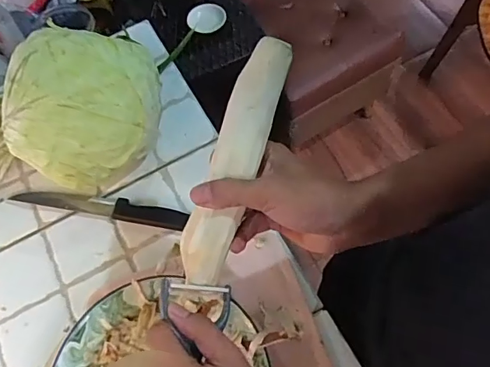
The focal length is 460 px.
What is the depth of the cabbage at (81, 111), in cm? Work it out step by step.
Opposite edges: (81, 30), (81, 194)
Physical size ≈ 19.6 cm
Size in pixels = 194 - 30 = 164 px
Depth = focal length × physical size / size in pixels = 460 × 19.6 / 164 = 55.0 cm
